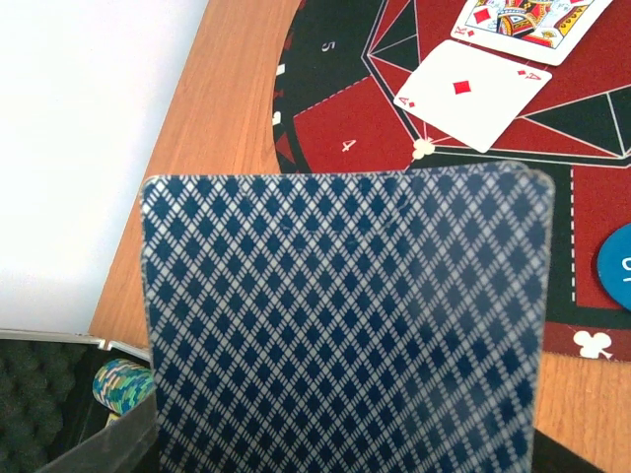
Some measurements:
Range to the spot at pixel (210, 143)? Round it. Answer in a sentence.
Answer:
In camera coordinates, the spot at pixel (210, 143) has a depth of 41 cm.
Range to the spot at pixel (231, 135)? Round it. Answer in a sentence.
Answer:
In camera coordinates, the spot at pixel (231, 135) has a depth of 40 cm.
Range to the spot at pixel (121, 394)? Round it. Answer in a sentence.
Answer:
In camera coordinates, the spot at pixel (121, 394) has a depth of 30 cm.
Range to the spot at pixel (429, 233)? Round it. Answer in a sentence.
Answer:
In camera coordinates, the spot at pixel (429, 233) has a depth of 5 cm.
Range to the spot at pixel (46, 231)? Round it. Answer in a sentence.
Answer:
In camera coordinates, the spot at pixel (46, 231) has a depth of 40 cm.
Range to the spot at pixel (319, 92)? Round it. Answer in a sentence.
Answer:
In camera coordinates, the spot at pixel (319, 92) has a depth of 34 cm.
